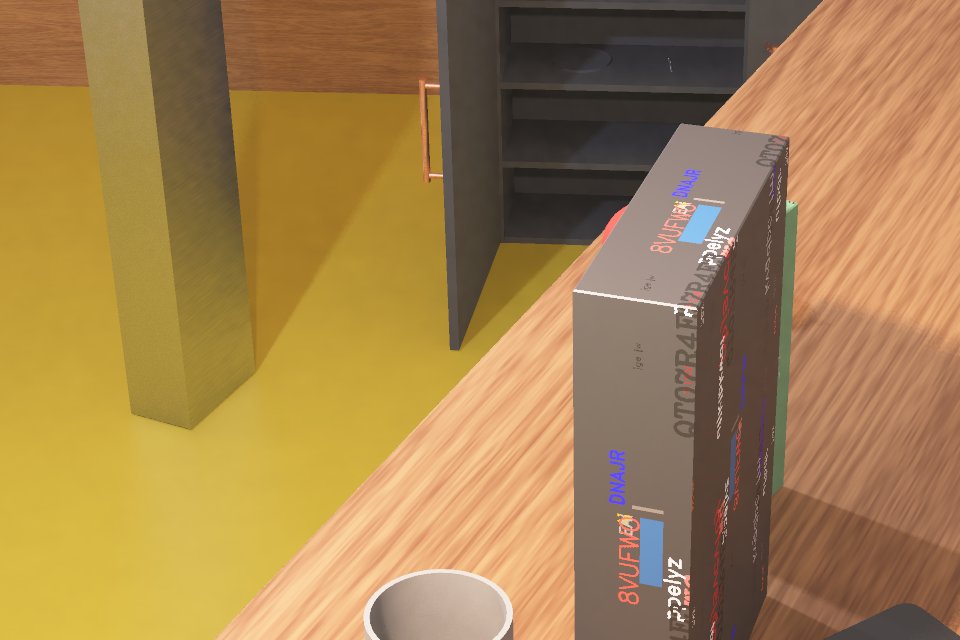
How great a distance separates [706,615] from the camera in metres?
1.067

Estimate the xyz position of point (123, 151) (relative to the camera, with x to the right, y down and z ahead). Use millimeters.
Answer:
(-466, -220, 2804)

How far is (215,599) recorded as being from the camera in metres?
2.661

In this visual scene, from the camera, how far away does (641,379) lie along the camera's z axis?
3.173ft

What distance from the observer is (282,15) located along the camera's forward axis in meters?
3.912

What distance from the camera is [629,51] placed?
11.154ft

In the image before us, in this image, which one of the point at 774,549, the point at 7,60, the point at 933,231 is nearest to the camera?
the point at 774,549

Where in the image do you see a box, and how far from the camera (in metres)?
(680, 395), 0.964 metres

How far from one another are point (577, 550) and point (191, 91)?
1.881 m

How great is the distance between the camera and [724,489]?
1.062 meters

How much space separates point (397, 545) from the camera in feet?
4.217

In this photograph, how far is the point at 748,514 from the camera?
113.7cm

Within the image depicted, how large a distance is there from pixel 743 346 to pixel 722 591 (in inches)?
5.27

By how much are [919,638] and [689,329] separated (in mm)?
329

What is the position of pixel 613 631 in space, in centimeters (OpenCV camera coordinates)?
(6.5, 15.2, 104.5)

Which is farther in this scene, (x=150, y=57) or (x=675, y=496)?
(x=150, y=57)

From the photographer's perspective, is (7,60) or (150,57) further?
(7,60)

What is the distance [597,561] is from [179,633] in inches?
65.13
